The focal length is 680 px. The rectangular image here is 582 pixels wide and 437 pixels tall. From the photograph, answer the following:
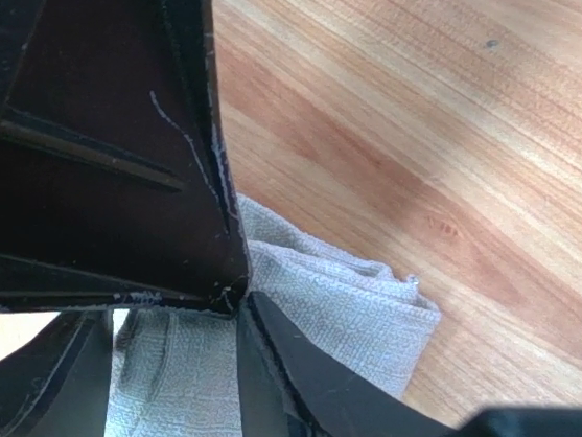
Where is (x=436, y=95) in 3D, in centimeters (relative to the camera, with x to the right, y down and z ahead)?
(3.7, -3.2, 18.9)

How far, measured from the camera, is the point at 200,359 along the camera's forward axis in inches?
6.77

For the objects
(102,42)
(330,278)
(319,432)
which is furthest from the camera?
(330,278)

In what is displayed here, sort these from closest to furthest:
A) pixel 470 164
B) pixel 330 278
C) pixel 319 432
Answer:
1. pixel 319 432
2. pixel 330 278
3. pixel 470 164

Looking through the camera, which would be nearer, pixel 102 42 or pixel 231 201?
pixel 102 42

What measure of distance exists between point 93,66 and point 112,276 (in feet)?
0.119

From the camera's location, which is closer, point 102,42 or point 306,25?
point 102,42

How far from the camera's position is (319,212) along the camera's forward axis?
19.0cm

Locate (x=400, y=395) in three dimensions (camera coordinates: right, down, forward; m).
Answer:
(0.027, 0.045, 0.177)

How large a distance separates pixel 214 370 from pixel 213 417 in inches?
0.52

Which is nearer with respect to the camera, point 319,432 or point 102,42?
point 319,432

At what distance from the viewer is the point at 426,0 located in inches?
7.55

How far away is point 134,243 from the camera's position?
0.116 metres

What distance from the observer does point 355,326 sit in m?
0.165

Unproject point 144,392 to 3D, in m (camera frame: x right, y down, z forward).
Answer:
(-0.039, 0.046, 0.173)

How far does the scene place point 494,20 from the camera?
7.44 inches

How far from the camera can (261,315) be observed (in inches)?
5.07

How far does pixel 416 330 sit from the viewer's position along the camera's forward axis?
0.174m

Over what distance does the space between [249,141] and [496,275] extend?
0.074 metres

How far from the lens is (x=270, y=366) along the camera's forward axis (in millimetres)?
102

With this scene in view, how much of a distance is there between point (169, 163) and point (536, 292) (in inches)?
4.22

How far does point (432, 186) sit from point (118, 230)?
0.327 feet

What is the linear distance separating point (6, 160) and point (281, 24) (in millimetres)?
122
